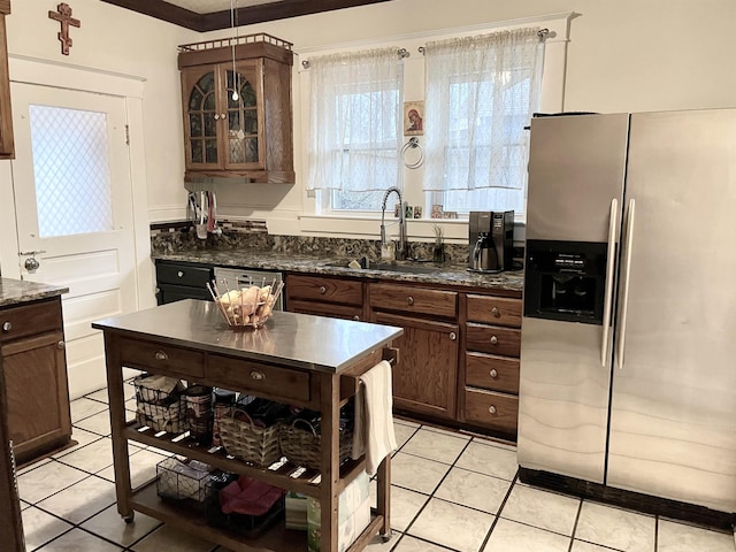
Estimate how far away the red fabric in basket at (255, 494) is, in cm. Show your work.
Edges: (219, 493), (281, 498)
Actual size ~ 25.3 cm
Apparent size = sqrt((281 - 219)**2 + (498 - 493)**2) = 62 px
Focal length ~ 560 px
Distance = focal length * actual size / apparent size = 560 * 25.3 / 62 = 228.5 cm
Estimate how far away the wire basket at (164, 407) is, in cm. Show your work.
Edges: (160, 375), (160, 431)
Actual size ~ 23.3 cm
Apparent size = 431 - 375 = 56 px
Distance = focal length * actual size / apparent size = 560 * 23.3 / 56 = 233.0 cm
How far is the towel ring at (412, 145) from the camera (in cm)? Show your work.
Edges: (412, 136), (412, 169)
Actual size ~ 22.8 cm
Apparent size = 169 - 136 = 33 px
Distance = focal length * actual size / apparent size = 560 * 22.8 / 33 = 386.9 cm
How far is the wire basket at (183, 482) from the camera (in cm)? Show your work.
Edges: (156, 478), (209, 478)
Actual size ~ 22.6 cm
Apparent size = 209 - 156 = 53 px
Distance = focal length * actual size / apparent size = 560 * 22.6 / 53 = 238.8 cm
